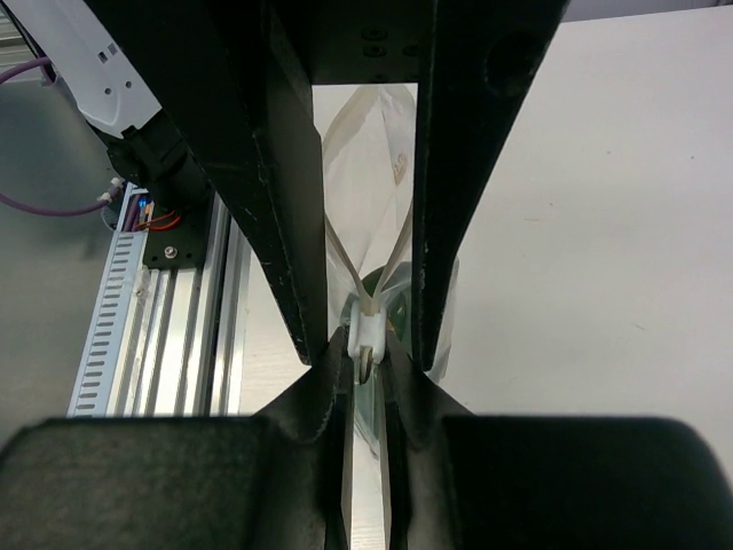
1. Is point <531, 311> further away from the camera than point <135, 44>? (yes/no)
yes
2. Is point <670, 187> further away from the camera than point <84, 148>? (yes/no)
no
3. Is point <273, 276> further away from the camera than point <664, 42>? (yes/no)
no
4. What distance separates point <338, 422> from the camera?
8.3cm
